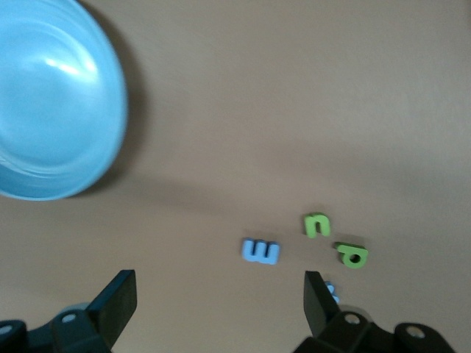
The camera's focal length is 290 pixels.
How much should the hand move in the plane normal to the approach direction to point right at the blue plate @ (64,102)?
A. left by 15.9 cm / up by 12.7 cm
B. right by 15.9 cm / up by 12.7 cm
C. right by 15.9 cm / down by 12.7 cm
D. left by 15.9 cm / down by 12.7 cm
A.
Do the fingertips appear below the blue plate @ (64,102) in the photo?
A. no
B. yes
B.
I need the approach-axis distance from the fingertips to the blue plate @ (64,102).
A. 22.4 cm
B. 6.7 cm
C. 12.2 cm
C.
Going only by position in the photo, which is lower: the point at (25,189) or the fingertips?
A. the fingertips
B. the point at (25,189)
A.
